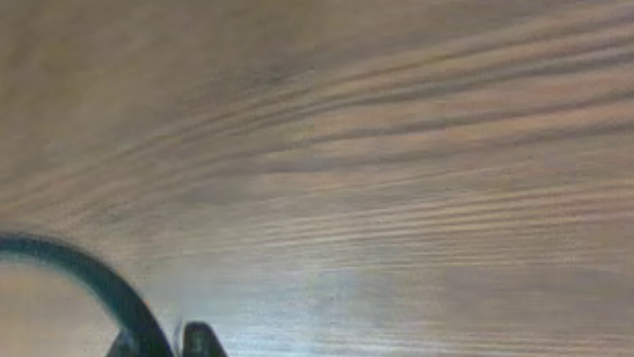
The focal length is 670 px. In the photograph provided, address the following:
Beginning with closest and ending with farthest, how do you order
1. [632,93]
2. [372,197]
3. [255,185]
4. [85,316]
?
[632,93], [372,197], [255,185], [85,316]

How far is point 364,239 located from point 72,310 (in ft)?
0.62

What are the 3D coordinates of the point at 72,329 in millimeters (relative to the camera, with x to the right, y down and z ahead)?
(-136, 85, 364)

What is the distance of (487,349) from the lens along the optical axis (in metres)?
0.24

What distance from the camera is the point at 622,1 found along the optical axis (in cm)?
20.7

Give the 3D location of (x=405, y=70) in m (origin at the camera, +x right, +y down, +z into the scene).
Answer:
(0.030, -0.038, 0.243)

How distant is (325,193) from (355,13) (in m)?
0.07

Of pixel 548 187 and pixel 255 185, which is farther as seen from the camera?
pixel 255 185

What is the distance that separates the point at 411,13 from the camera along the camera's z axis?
0.24 metres

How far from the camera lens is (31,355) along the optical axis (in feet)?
1.28

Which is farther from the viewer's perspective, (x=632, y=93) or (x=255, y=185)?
(x=255, y=185)

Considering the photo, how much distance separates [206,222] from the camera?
0.30 meters

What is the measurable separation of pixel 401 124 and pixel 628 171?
0.07 meters

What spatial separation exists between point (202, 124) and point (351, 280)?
0.09 meters

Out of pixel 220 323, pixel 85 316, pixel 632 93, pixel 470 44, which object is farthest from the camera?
pixel 85 316

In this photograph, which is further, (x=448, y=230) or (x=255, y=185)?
(x=255, y=185)

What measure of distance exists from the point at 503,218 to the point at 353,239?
5.5 centimetres

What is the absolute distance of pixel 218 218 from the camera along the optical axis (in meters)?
0.30

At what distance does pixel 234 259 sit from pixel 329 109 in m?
0.08

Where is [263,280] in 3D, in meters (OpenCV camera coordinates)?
(-0.024, 0.043, 0.289)

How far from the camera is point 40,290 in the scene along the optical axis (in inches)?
14.83

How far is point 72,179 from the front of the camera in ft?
1.14

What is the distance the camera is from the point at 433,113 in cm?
24.0
